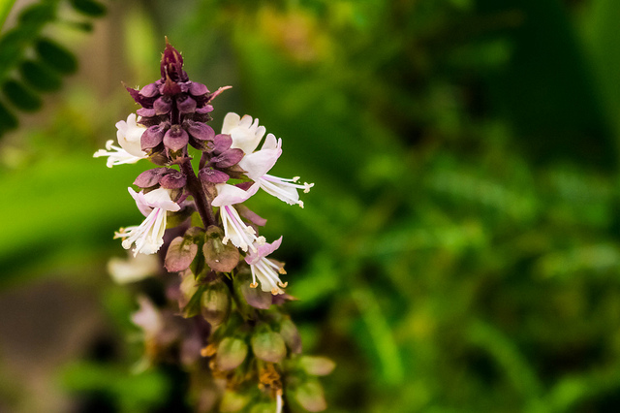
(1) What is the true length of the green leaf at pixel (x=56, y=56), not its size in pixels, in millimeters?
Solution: 11 millimeters
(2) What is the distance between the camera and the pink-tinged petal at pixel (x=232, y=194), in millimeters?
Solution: 112 millimeters
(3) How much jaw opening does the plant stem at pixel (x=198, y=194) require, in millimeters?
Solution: 2 millimeters
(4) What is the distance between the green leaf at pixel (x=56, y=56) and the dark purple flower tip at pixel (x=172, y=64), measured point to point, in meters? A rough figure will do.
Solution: 0.09 meters
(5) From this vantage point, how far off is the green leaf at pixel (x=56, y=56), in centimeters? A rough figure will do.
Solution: 19 centimeters
